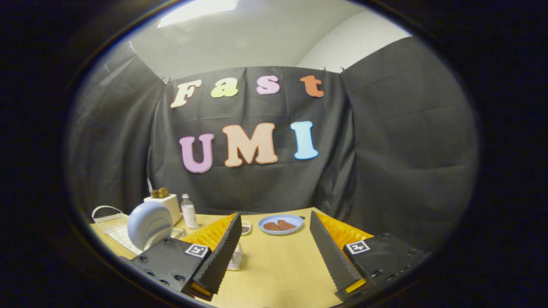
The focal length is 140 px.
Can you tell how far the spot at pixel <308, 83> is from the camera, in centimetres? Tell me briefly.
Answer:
The camera is 107.1 cm from the spot at pixel <308, 83>.
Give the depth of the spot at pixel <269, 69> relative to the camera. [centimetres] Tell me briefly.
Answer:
I'd say 106.8 cm.
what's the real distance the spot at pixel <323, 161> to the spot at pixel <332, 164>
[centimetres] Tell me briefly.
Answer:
8.2 cm
